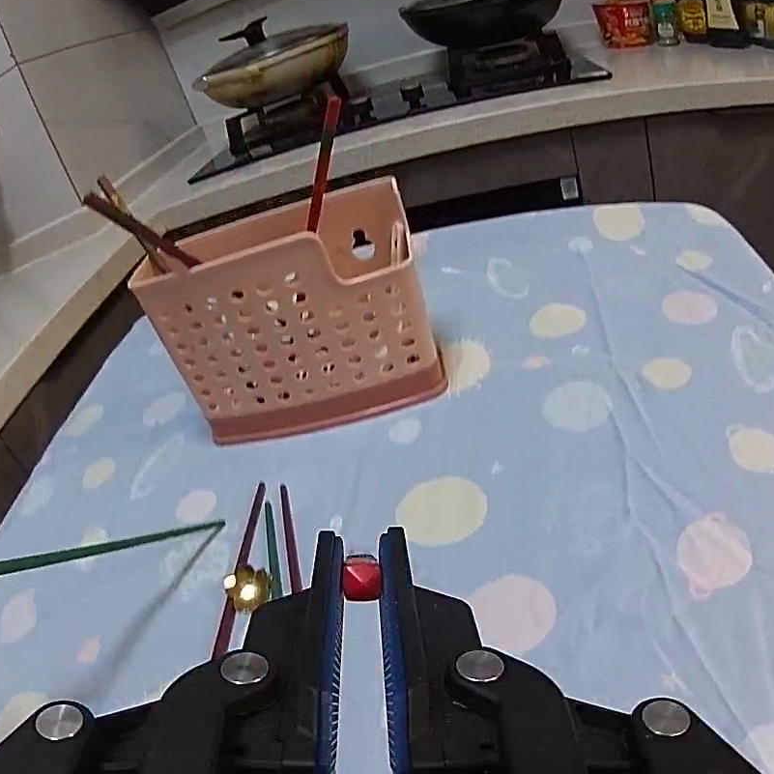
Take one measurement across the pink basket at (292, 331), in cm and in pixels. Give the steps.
Actual span ≈ 15.9 cm
Edge pixels: (257, 216), (319, 428)
Span in the image = √((319 - 257)² + (428 - 216)²) = 221 px
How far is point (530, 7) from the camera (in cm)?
83.5
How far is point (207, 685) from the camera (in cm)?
6.8
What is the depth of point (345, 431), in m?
0.426
